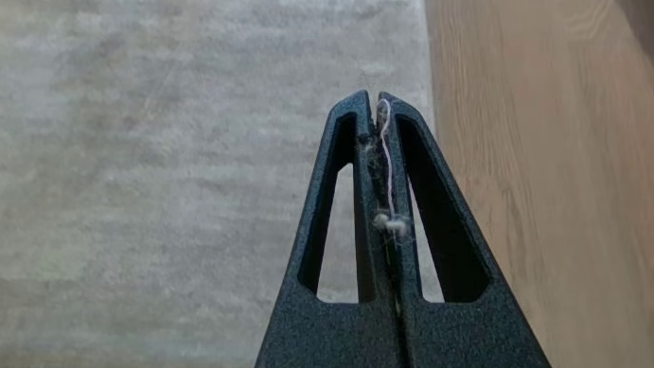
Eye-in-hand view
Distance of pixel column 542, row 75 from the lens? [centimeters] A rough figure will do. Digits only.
108
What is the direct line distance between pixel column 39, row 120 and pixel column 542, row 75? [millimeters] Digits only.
856
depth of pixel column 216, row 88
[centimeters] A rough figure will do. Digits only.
102
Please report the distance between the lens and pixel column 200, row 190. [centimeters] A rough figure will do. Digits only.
91
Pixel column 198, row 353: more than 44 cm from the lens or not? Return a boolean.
true
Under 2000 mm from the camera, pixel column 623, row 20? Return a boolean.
true
